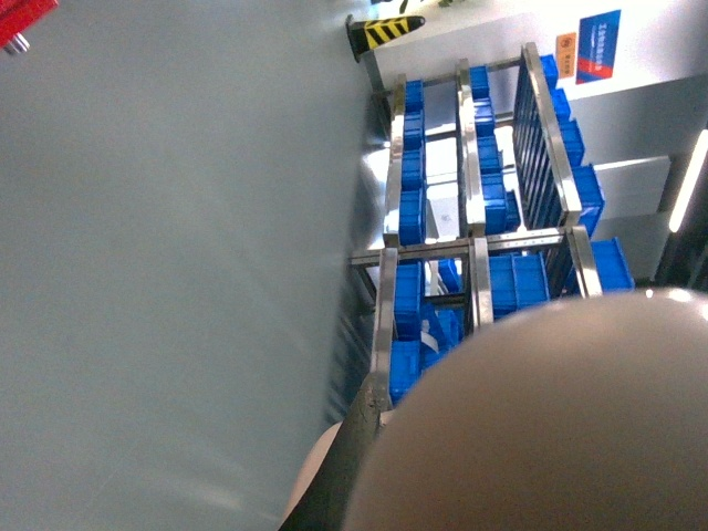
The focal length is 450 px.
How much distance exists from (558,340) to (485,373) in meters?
0.013

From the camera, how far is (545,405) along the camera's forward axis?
0.068 metres

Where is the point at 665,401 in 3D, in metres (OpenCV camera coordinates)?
(0.043, 0.018, 0.064)

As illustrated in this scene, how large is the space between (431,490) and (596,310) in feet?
0.136

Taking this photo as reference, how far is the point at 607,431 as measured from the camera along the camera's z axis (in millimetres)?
63

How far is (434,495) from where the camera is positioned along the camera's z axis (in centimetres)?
6.8

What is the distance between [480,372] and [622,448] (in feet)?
0.076

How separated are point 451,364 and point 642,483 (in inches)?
1.32

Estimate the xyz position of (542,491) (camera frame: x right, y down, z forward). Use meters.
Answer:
(0.024, 0.030, 0.061)

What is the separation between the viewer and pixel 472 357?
80 millimetres

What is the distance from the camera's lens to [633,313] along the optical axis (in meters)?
0.075

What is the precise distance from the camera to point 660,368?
67mm

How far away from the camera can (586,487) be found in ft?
0.198

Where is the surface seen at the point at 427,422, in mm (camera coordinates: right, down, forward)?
(11, 25, 77)

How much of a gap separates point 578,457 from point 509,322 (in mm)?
28

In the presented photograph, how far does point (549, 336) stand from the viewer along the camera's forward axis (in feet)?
0.249

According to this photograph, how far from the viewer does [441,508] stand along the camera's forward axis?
6.6 cm
